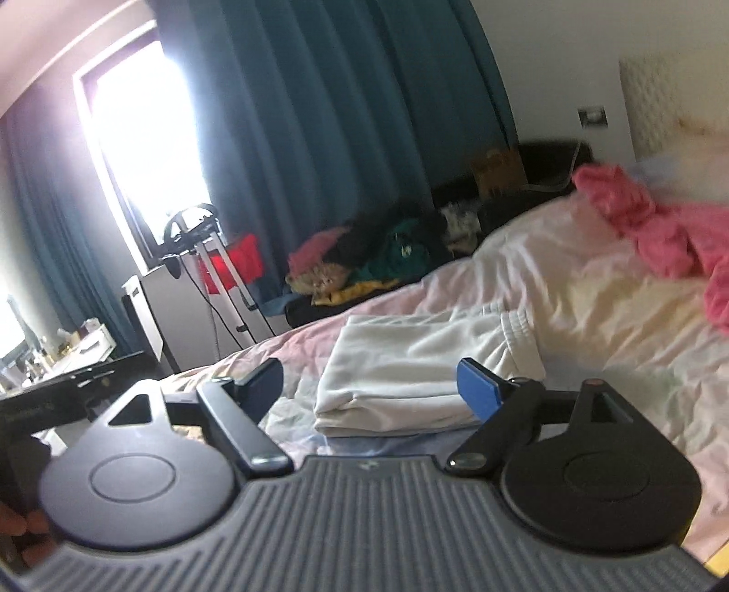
Need depth of the point at (x=123, y=233) from the camera. Answer in metres.
Answer: Approximately 1.68 m.
please estimate depth for the point at (x=286, y=201)
Answer in metres.
Answer: 1.67 m or so.
The point at (x=329, y=116) and the point at (x=570, y=145): distance in metres?
Answer: Straight line: 1.23 m.
How far into the scene is the point at (x=570, y=145), counting from the camera in metres?
Answer: The point at (x=570, y=145) sits about 1.35 m away.
